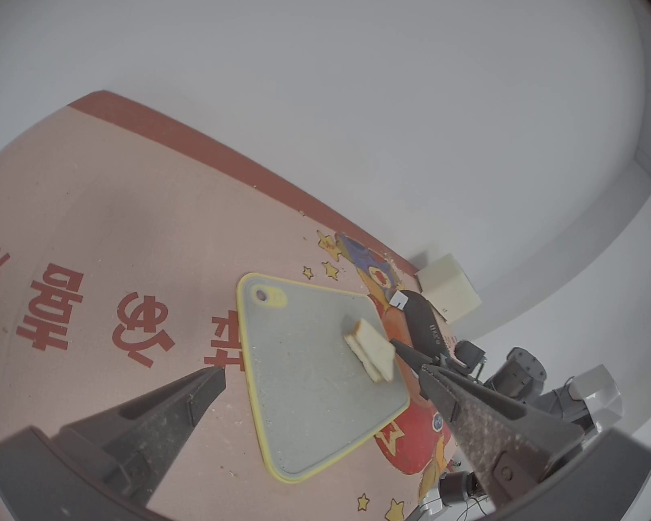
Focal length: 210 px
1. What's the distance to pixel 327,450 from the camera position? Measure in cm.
15.1 centimeters.
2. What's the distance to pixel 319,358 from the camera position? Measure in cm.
21.5 centimeters.
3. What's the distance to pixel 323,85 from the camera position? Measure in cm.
30.7 centimeters.
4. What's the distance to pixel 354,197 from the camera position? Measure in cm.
51.3 centimeters.
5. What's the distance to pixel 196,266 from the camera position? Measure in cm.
17.6 centimeters.
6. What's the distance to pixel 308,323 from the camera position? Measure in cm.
23.6 centimeters.
